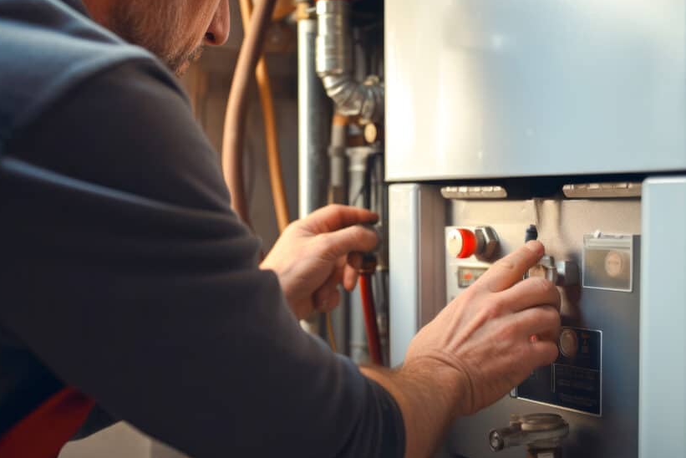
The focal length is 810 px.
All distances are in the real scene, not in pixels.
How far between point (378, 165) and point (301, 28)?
267 mm

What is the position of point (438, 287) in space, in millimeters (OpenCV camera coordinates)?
(121, 74, 1024)

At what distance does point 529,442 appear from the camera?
84 centimetres

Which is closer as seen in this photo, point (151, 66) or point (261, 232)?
point (151, 66)

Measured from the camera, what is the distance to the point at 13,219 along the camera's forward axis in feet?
1.52

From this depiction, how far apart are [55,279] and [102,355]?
59 mm

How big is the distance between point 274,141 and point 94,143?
1054 millimetres

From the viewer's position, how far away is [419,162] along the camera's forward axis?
3.21 feet

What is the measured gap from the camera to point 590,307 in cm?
85

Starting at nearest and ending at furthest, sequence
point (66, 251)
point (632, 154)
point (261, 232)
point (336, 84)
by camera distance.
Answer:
point (66, 251) < point (632, 154) < point (336, 84) < point (261, 232)

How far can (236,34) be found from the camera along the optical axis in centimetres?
156

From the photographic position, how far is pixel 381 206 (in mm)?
1363

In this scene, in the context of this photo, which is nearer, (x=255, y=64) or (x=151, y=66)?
(x=151, y=66)

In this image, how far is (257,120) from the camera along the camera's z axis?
168 cm

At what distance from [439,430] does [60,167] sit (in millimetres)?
395

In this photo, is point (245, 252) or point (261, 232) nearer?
point (245, 252)

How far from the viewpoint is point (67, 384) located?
20.8 inches

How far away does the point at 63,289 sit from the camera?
1.60 feet

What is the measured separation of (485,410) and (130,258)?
0.60m

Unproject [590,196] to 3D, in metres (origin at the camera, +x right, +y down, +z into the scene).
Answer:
(0.25, -0.03, 0.83)

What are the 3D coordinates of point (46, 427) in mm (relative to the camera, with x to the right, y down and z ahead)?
(-212, 142, 570)

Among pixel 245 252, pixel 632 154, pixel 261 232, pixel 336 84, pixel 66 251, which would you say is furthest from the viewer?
pixel 261 232

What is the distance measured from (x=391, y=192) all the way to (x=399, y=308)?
5.9 inches
